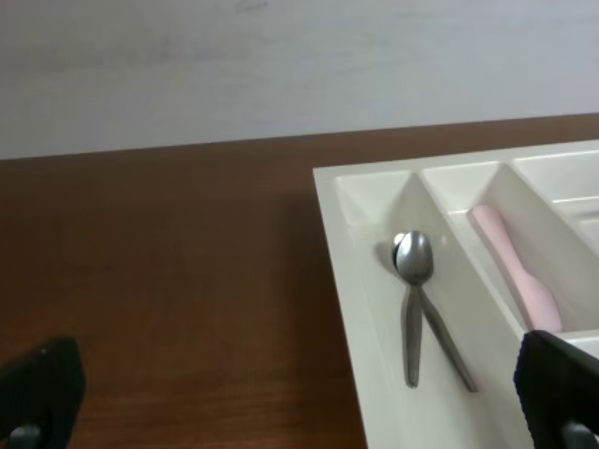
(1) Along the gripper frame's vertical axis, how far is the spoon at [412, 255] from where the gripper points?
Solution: down by 12.8 centimeters
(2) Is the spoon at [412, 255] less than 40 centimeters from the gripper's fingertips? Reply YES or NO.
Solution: YES
